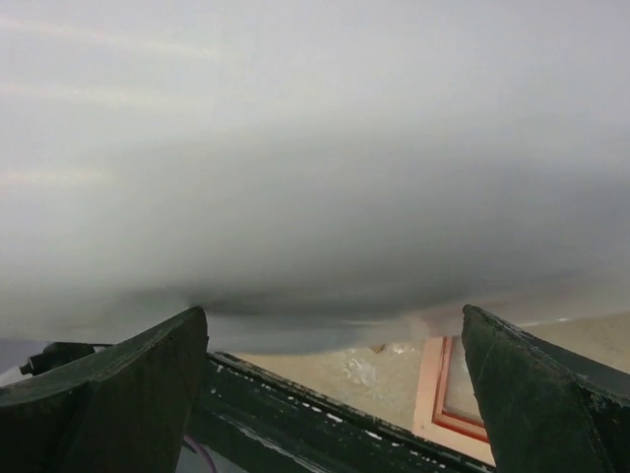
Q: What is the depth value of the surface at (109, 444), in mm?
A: 84 millimeters
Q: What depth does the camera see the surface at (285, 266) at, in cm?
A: 13.4 centimeters
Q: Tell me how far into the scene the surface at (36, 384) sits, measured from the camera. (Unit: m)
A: 0.082 meters
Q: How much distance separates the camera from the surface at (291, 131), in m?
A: 0.109 meters
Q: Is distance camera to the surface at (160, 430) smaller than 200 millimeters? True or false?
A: True
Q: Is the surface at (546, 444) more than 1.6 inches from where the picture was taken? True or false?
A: True
